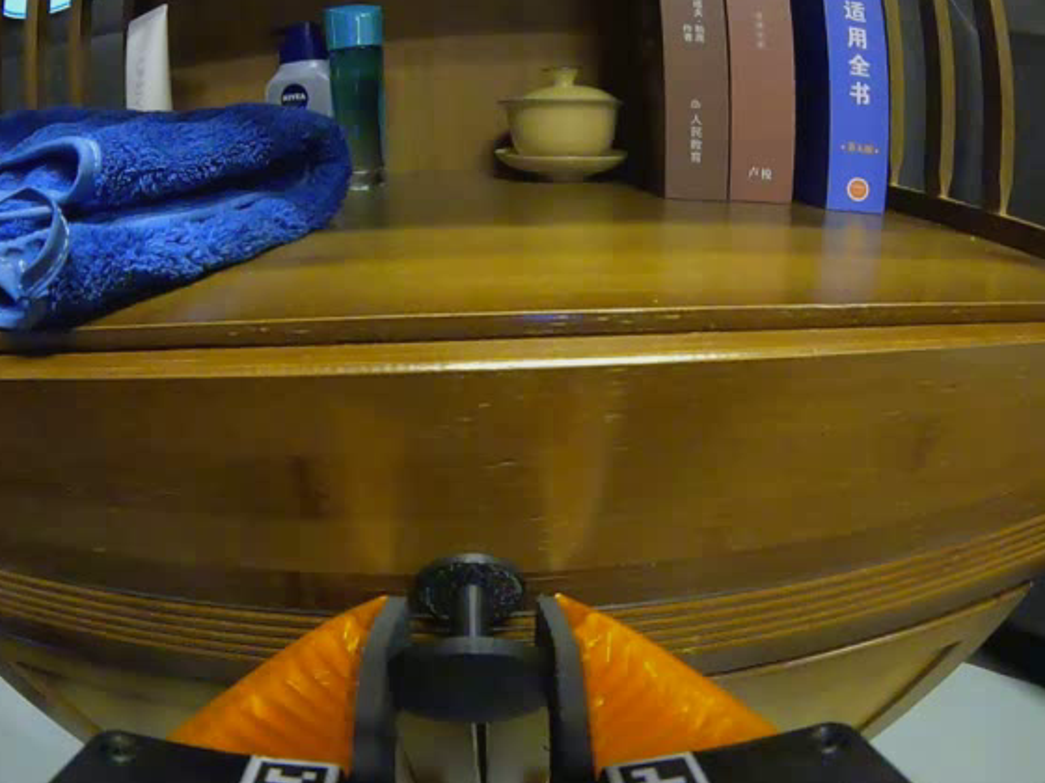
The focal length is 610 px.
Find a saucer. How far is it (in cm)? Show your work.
Location: (561, 166)
Edges: (501, 163), (617, 165)
Size in pixels = √((617 - 501)² + (165 - 163)²) = 116 px
Actual size ≈ 7.1 cm
Distance from the camera = focal length × actual size / size in pixels = 610 × 7.1 / 116 = 37.3 cm
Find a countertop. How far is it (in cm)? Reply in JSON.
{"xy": [576, 269], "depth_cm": 16.3}
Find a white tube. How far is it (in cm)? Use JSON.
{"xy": [148, 58], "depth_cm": 31.5}
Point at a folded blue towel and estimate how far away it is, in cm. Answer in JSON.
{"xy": [92, 209], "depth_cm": 14.0}
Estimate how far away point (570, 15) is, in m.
0.383
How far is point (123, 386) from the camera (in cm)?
11.9
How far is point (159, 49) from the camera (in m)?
0.315
